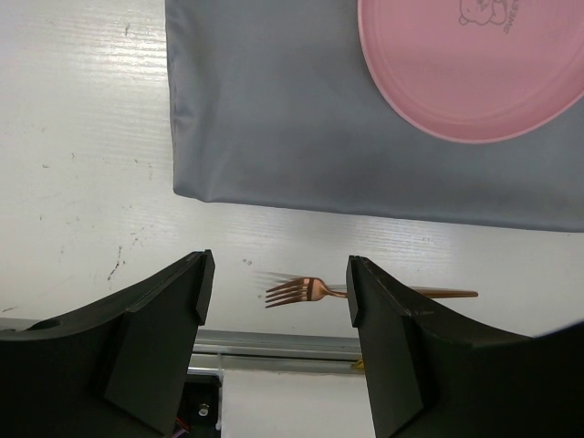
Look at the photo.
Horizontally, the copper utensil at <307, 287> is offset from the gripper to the right.
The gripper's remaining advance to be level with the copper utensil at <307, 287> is 4 in.
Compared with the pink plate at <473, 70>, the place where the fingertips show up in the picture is lower.
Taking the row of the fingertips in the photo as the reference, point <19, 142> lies above it.
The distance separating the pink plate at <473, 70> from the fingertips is 9 in.
